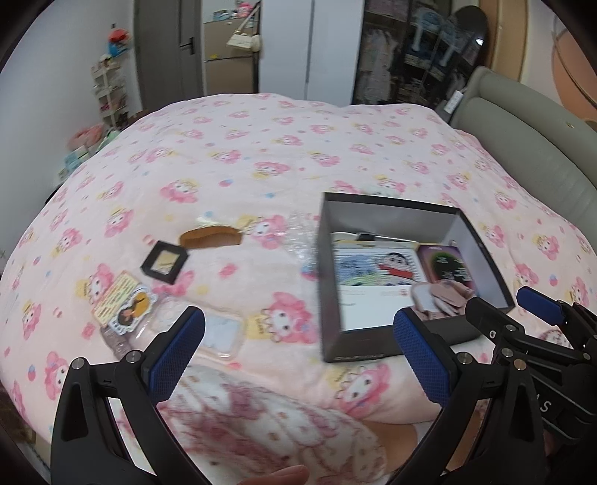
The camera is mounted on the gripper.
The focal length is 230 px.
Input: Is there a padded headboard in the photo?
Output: Yes, there is a padded headboard at the right side of the bed.
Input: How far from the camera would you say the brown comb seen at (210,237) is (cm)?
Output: 40.3 cm
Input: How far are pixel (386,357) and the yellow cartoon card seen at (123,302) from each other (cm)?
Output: 41.0 cm
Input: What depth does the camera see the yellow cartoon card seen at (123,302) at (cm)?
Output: 28.8 cm
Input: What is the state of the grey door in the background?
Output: Shut
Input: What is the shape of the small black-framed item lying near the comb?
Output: Roughly square
